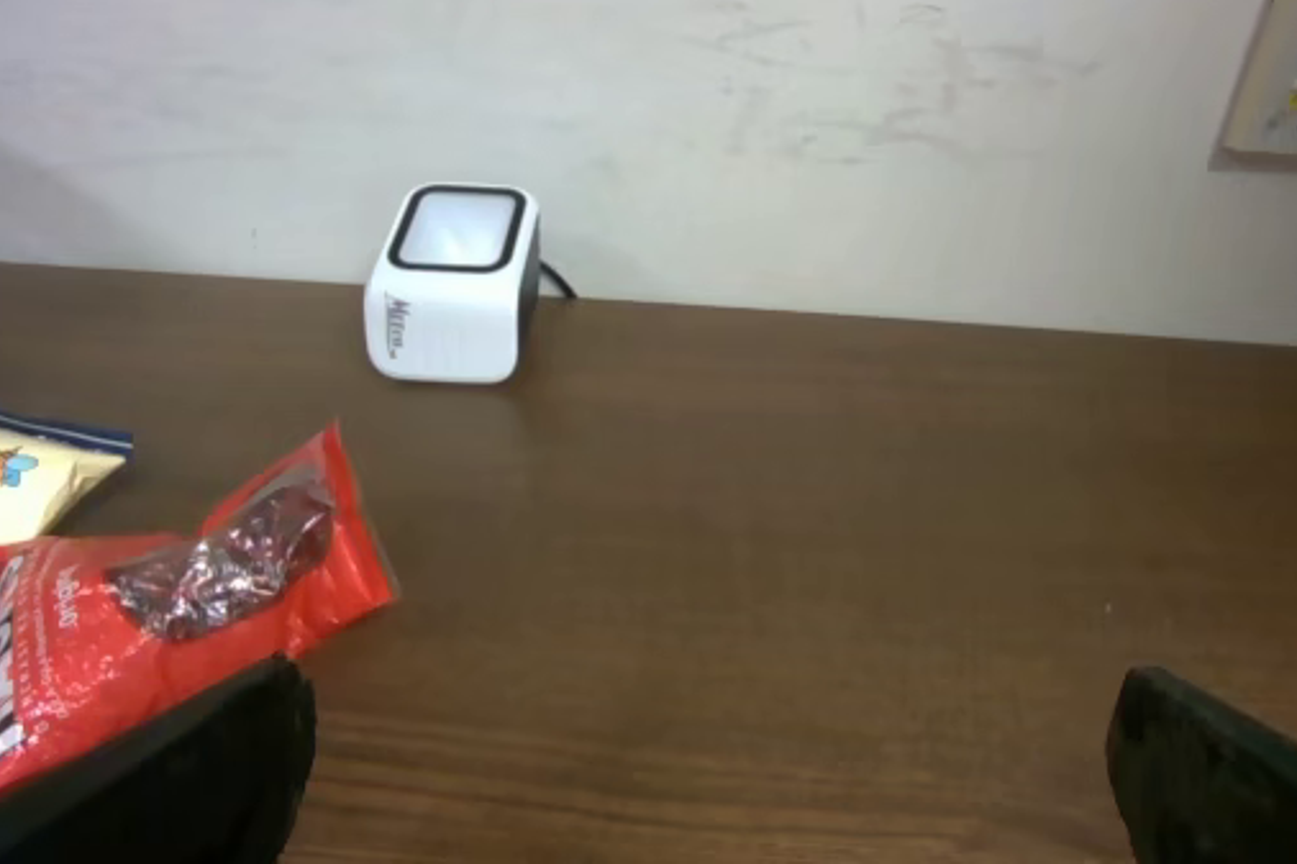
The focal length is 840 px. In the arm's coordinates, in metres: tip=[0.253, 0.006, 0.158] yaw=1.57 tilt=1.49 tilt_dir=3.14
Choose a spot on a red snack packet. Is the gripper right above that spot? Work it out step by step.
Red snack packet: at (108, 621)
Where the gripper would land: below the image
Gap right in the image ~ -0.194 m
Gap up in the image ~ 0.137 m
Image right, in the arm's axes = (cos(yaw), sin(yaw)) = (cos(1.57), sin(1.57)) = (0.001, 1.000)
Image up, in the arm's axes = (-sin(yaw), cos(yaw)) = (-1.000, 0.001)
Move = gap right * image right + gap up * image up = -0.194 * (0.001, 1.000) + 0.137 * (-1.000, 0.001) = (-0.137, -0.194) m
New position = tip + move = (0.253, 0.006) + (-0.137, -0.194) = (0.116, -0.188) m
Length of the move = sqrt((-0.137)**2 + (-0.194)**2) = 0.237 m
Lined up (within 0.02 m)? 0.237 >= 0.02, so no
